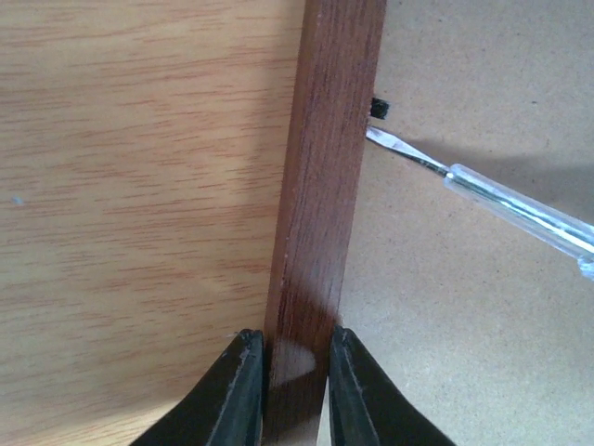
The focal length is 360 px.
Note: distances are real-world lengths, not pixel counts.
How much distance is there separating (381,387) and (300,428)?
0.041 meters

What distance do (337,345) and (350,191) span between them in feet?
0.117

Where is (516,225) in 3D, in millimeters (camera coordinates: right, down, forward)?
(65, 1, 105)

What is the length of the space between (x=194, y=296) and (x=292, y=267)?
3.0 cm

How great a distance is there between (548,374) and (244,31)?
13.7 cm

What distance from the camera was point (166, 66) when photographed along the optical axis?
0.084 meters

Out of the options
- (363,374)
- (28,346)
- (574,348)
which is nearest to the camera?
(363,374)

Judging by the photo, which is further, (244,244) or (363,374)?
(244,244)

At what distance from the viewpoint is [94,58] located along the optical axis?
0.265 feet

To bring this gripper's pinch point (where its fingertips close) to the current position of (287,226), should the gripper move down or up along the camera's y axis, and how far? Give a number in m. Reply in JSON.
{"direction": "up", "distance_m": 0.032}

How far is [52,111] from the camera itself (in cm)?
8.1

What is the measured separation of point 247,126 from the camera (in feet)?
0.295

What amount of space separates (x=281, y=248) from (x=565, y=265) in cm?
9.0

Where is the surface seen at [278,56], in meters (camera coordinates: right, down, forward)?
(-0.004, -0.040, 0.088)

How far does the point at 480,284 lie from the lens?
10.6 cm

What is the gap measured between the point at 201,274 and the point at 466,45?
3.56 inches

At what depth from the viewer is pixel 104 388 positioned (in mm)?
95

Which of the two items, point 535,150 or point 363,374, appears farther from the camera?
point 535,150

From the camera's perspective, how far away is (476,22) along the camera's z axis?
0.302 ft

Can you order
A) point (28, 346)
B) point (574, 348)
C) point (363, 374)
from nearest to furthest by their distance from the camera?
1. point (363, 374)
2. point (28, 346)
3. point (574, 348)

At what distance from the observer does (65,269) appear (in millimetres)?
88

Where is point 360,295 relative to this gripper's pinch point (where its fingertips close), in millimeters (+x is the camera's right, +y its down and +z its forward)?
(18, -13, 5)

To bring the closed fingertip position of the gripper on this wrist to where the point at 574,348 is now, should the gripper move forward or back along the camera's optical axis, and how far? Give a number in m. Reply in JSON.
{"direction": "forward", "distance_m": 0.020}

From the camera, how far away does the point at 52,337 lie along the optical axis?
90 mm

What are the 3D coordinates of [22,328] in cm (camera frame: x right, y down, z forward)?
(-6.6, 2.6, 8.8)

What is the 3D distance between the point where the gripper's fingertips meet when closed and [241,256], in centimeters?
2.8
